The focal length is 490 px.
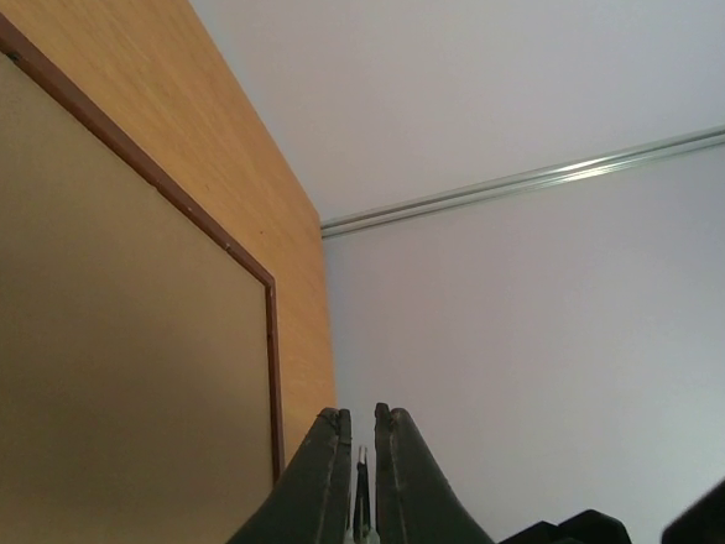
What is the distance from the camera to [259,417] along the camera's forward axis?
0.485m

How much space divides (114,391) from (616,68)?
2.503 ft

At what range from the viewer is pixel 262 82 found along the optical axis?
678mm

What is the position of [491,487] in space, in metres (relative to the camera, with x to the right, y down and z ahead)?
(0.197, 0.328, 0.737)

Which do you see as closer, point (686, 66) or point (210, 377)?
point (210, 377)

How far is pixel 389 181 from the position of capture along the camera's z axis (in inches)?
35.50

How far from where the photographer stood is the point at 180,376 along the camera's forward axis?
36.5 centimetres

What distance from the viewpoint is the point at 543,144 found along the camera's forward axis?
838 millimetres

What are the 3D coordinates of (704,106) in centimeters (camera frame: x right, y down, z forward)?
(56.5, -27.3, 79.0)

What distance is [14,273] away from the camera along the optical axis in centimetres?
24.6

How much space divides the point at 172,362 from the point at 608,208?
0.803 m

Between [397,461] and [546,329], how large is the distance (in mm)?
808

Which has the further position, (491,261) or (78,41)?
(491,261)

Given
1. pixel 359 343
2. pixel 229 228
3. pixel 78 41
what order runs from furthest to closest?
pixel 359 343, pixel 229 228, pixel 78 41

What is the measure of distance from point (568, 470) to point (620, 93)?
584mm

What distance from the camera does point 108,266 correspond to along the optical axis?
0.317 metres

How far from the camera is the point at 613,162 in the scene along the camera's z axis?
0.888m

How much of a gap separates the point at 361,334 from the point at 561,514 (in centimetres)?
42.2

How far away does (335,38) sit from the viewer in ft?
2.057

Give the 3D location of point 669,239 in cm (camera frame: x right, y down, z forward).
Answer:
(52.4, -5.6, 81.9)

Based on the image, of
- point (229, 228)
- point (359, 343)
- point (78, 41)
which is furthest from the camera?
point (359, 343)

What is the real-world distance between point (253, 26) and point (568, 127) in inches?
20.90
